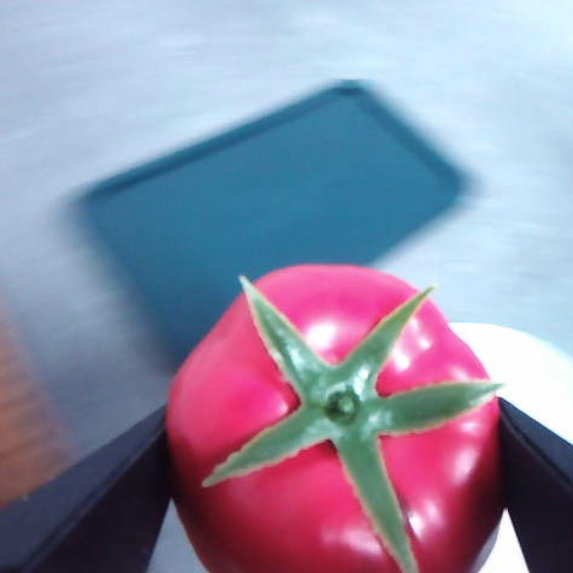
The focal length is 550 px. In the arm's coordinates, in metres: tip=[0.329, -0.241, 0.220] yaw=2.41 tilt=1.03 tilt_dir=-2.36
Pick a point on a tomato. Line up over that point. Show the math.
Tomato: pixel (335, 478)
Spot straight below the gripper: (342, 416)
Gap right in the image: about -0.002 m
Gap up in the image: about -0.018 m
Image right, in the arm's axes = (cos(yaw), sin(yaw)) = (cos(2.41), sin(2.41)) = (-0.744, 0.668)
Image up, in the arm's axes = (-sin(yaw), cos(yaw)) = (-0.668, -0.744)
Move = gap right * image right + gap up * image up = -0.002 * (-0.744, 0.668) + (-0.018) * (-0.668, -0.744) = (0.014, 0.012) m
Goal = tip + move = (0.329, -0.241) + (0.014, 0.012) = (0.343, -0.229) m
Length of the move = sqrt(0.014^2 + 0.012^2) = 0.018 m
Lined up already (within 0.02 m)? 0.018 < 0.02, so yes
